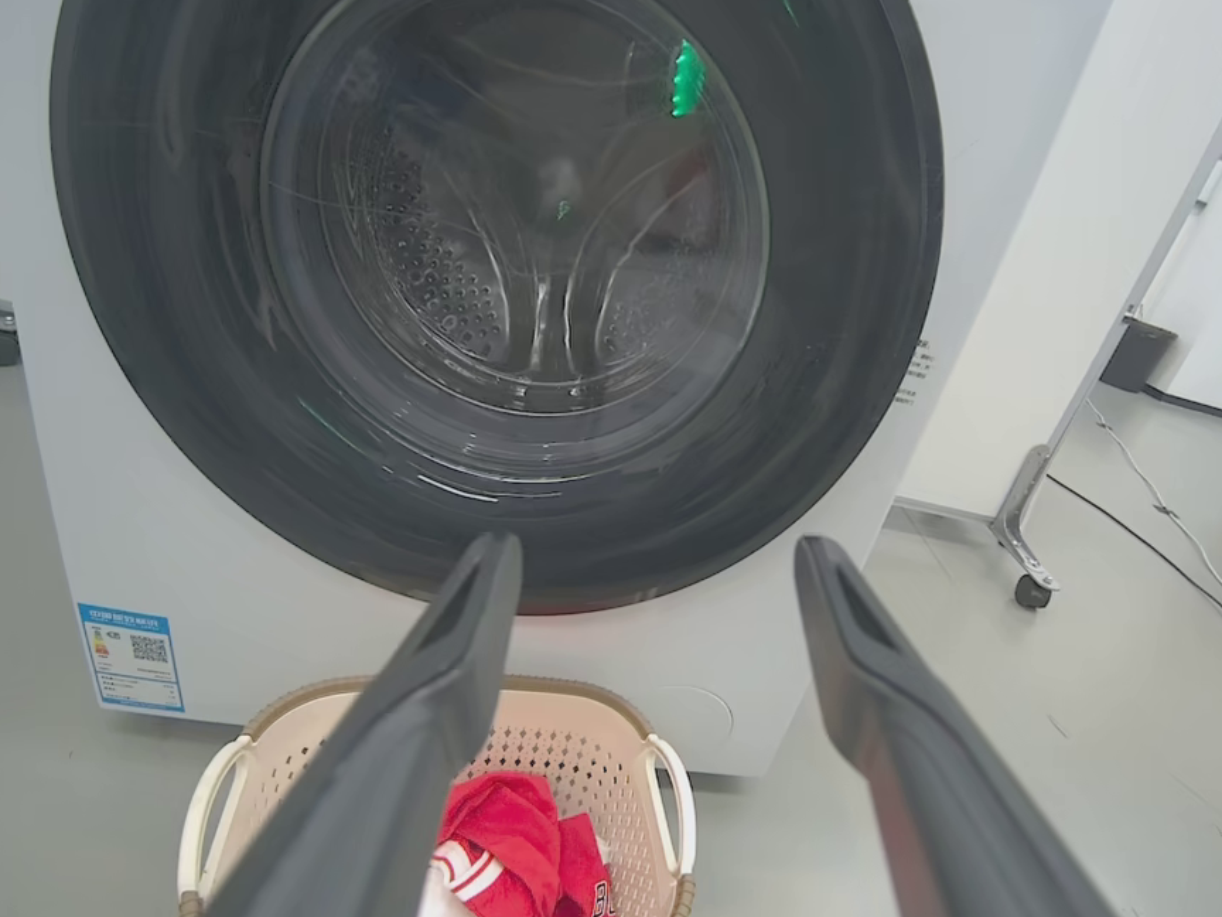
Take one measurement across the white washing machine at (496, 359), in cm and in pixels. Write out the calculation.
Actual size: about 58.7 cm
Edge pixels: (26, 359), (953, 359)
Apparent size = 953 - 26 = 927 px
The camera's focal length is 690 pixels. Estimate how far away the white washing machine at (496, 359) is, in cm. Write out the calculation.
Distance = focal length * actual size / apparent size = 690 * 58.7 / 927 = 43.7 cm
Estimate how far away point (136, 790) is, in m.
0.481
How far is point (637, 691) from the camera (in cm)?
60.1
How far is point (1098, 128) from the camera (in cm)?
89.0
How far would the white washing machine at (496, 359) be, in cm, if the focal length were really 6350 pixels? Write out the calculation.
Distance = focal length * actual size / apparent size = 6350 * 58.7 / 927 = 402.1 cm
